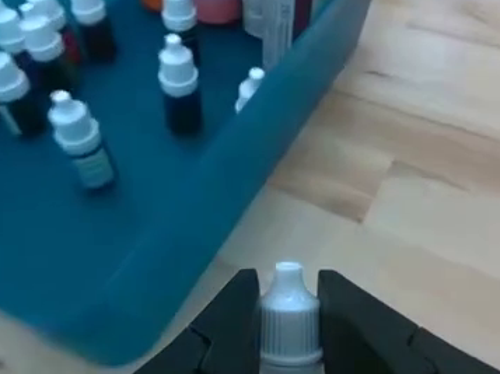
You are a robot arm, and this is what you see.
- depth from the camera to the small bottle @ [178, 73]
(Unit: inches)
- 8.1 inches.
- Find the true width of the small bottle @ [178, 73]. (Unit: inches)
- 0.7 inches.
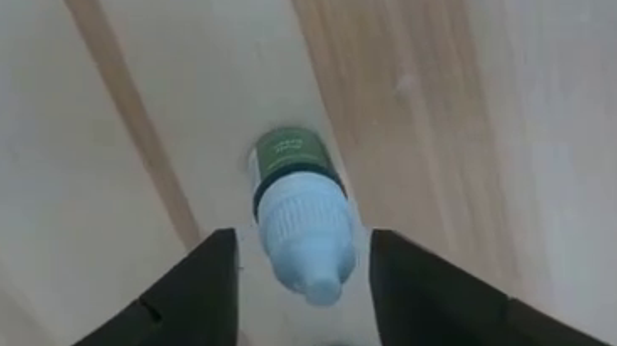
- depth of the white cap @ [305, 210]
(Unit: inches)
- 4.1 inches.
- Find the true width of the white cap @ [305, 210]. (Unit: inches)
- 0.7 inches.
